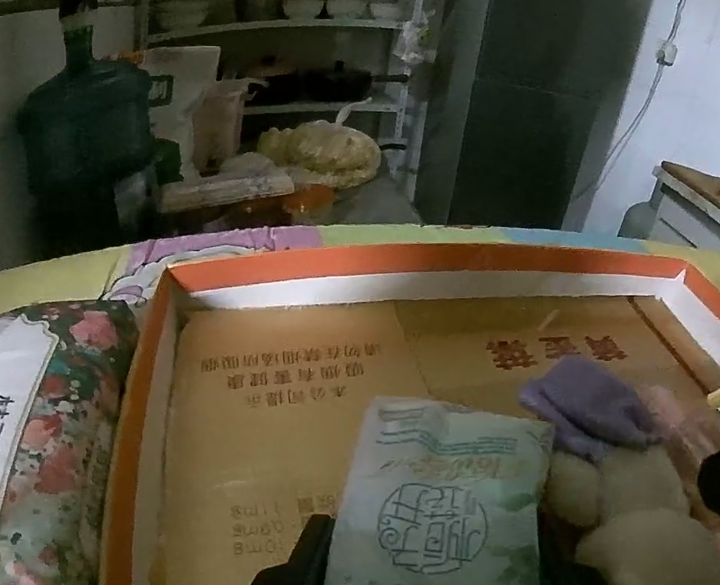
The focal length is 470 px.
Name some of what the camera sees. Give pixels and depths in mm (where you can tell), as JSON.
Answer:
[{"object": "purple cloth", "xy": [591, 405], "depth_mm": 124}, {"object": "pale green tissue pack", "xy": [437, 543], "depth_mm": 88}, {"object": "big water jug", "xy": [88, 129]}, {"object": "shallow orange-rimmed cardboard tray", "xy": [688, 272], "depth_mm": 246}]

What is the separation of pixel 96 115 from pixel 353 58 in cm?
142.1

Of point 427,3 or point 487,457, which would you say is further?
point 427,3

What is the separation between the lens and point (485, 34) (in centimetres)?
147.4

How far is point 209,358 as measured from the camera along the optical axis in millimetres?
192

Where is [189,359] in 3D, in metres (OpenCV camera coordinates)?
(-0.073, 0.025, 0.191)

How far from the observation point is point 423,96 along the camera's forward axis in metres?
1.947

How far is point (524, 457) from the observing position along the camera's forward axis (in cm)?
10.7

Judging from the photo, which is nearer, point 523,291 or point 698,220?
point 523,291

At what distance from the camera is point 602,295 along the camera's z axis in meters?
0.254

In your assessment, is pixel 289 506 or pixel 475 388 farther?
pixel 475 388

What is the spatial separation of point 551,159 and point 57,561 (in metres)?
2.088

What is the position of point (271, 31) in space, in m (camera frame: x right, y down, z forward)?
(-0.393, -1.090, 1.706)

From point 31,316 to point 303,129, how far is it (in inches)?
41.94

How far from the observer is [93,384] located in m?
0.119

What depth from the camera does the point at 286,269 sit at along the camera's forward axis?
8.33 inches

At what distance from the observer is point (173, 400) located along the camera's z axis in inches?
6.80

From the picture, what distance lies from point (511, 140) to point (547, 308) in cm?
171.6
